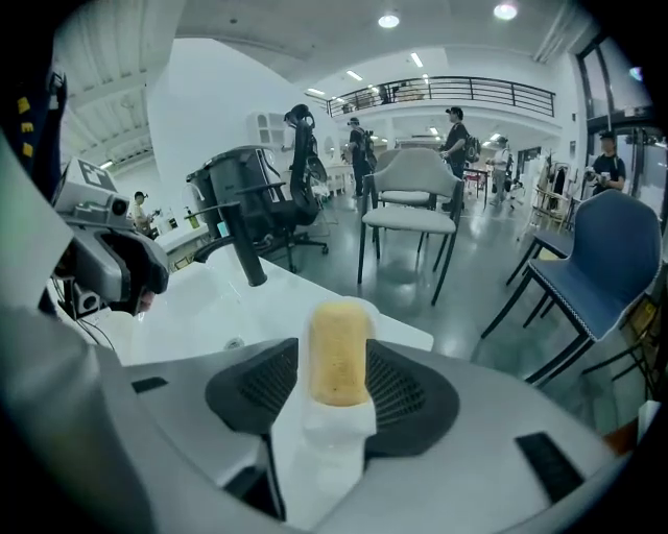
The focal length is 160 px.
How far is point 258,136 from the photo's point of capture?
2.008 m

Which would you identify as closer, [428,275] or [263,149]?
[428,275]

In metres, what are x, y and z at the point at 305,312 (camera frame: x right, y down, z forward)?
(-0.046, 0.081, 0.254)

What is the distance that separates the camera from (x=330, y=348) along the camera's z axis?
0.426 ft

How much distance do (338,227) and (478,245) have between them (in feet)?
5.053

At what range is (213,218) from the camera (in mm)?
1585

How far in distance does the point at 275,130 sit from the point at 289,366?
132.27 inches

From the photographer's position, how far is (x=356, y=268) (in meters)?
1.134

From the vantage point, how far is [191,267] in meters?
0.440

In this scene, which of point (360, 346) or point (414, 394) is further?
point (360, 346)

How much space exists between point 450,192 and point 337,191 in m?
3.651

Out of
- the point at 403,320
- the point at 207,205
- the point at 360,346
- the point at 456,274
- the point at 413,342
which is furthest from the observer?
the point at 207,205

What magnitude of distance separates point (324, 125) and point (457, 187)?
4139 mm

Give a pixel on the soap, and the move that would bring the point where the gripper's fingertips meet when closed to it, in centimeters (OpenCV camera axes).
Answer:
(337, 349), offset (1.1, 2.2, 2.2)

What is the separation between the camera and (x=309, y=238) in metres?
1.660

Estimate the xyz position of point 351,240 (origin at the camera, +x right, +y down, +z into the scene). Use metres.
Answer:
(0.181, -0.234, 1.532)

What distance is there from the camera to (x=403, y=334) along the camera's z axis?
0.193m

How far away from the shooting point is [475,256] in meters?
1.093
